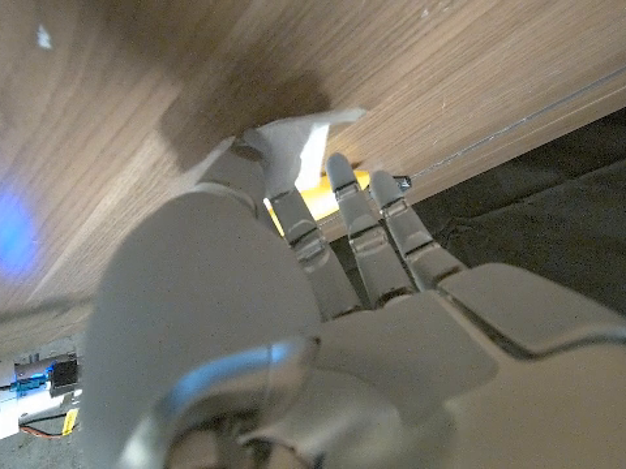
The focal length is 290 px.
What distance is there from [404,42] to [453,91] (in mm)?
87

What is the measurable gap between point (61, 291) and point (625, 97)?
2.450 feet

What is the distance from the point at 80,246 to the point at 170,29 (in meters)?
0.195

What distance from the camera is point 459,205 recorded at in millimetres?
644

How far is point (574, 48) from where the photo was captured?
214 mm

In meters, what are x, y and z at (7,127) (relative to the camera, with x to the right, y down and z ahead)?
(-0.108, -0.035, 0.101)

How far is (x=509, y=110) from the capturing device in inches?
11.30

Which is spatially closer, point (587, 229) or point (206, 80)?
point (206, 80)

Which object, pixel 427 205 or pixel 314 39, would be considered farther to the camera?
pixel 427 205

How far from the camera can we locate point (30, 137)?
0.109m

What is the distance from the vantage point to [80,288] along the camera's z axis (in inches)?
12.68

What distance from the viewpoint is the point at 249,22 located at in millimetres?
99

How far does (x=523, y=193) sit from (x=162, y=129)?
0.664 meters

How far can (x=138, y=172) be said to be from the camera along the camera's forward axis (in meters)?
0.156

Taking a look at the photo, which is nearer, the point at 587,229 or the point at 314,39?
the point at 314,39

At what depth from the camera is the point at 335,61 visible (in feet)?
0.437

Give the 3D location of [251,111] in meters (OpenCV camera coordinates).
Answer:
(-0.030, -0.055, 0.143)
